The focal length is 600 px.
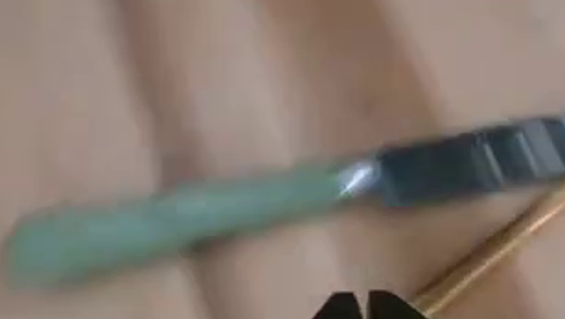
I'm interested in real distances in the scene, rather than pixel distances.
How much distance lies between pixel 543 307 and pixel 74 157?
0.146 meters

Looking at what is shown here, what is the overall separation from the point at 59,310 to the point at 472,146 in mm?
129

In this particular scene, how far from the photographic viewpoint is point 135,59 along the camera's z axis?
201 millimetres

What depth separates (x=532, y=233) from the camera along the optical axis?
0.161m

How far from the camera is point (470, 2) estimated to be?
0.190m

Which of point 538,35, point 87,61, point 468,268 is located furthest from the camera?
point 87,61

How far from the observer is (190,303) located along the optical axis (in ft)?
0.552

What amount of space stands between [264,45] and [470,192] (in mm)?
80

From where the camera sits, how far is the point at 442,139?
0.572 ft

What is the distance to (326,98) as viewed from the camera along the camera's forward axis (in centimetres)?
18.6

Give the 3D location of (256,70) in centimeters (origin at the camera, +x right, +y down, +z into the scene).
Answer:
(-0.8, -2.8, 19.3)

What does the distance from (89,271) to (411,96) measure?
0.359 ft

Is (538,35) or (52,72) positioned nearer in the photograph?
(538,35)

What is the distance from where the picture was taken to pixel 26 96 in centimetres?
20.2

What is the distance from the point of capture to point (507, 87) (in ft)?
0.584

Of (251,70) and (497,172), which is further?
(251,70)

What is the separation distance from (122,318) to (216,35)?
0.094 metres

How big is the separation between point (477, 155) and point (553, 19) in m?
0.051

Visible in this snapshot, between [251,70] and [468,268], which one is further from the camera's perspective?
[251,70]

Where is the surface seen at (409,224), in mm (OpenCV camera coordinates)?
(36, 18, 167)

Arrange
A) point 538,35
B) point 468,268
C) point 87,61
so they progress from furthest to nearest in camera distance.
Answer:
point 87,61 > point 538,35 > point 468,268

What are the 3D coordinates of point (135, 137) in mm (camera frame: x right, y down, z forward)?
(-46, -7, 191)

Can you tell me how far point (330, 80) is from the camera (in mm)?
188
